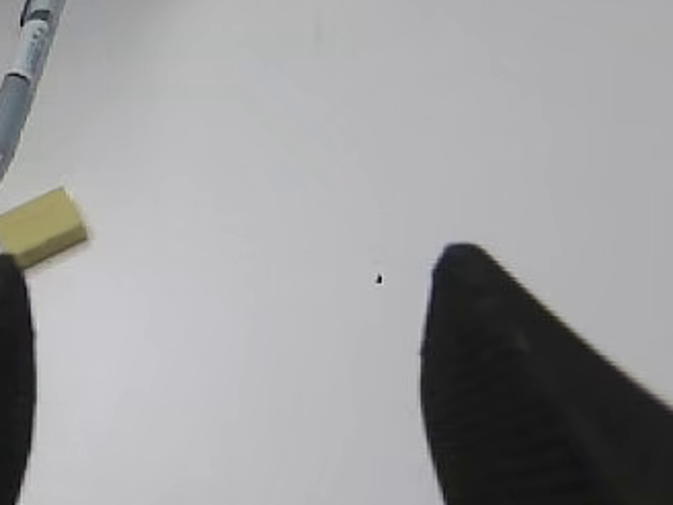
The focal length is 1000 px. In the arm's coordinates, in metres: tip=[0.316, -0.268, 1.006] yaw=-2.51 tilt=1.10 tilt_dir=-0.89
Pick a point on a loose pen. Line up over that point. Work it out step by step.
Loose pen: at (27, 64)
Spot straight below the gripper: below the picture
Error right in the picture ≈ -0.099 m
Error up in the picture ≈ 0.225 m
Picture right, in the arm's axes = (cos(yaw), sin(yaw)) = (cos(-2.51), sin(-2.51)) = (-0.807, -0.590)
Picture up, in the arm's axes = (-sin(yaw), cos(yaw)) = (0.590, -0.807)
Move = error right * picture right + error up * picture up = -0.099 * (-0.807, -0.590) + 0.225 * (0.590, -0.807) = (0.213, -0.123) m
Goal = tip + move = (0.316, -0.268) + (0.213, -0.123) = (0.529, -0.391) m
Length of the move = sqrt(0.213^2 + (-0.123)^2) = 0.246 m
Already lined up (within 0.02 m)? 0.246 >= 0.02, so no
